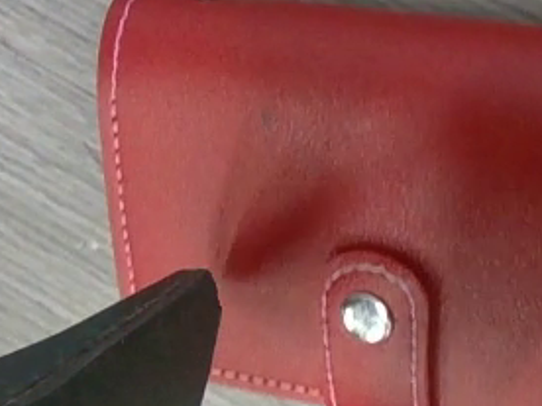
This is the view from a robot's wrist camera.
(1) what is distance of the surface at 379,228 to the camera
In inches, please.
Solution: Somewhere near 5.6 inches.
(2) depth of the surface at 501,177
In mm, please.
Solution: Around 129 millimeters.
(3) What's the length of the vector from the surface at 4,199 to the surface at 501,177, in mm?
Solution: Just about 120 millimeters.
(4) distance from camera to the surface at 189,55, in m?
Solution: Close to 0.149 meters.
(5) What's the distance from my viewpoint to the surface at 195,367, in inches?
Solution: The depth is 5.8 inches.
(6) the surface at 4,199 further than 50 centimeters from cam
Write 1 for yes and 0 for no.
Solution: 0
